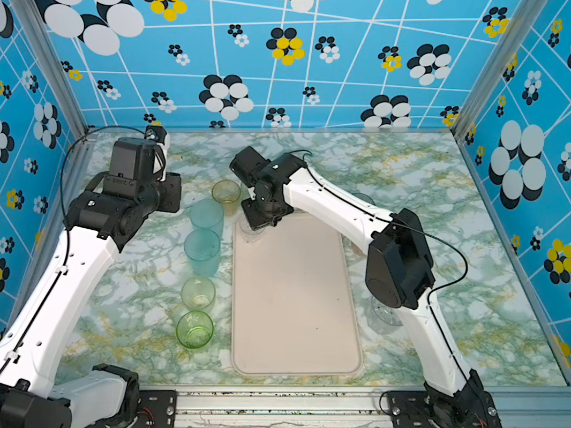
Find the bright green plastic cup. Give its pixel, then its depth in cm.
(194, 329), 85.3 cm
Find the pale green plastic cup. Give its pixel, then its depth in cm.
(197, 293), 89.7 cm
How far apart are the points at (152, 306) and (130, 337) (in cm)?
7.6
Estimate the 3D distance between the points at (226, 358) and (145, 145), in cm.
50.2
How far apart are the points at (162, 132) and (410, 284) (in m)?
0.456
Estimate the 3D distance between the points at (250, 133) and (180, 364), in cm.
67.0
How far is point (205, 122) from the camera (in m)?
1.249
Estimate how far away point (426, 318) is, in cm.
59.7
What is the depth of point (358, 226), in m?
0.581
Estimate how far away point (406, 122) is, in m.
1.254
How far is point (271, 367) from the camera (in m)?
0.796
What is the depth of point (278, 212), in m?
0.807
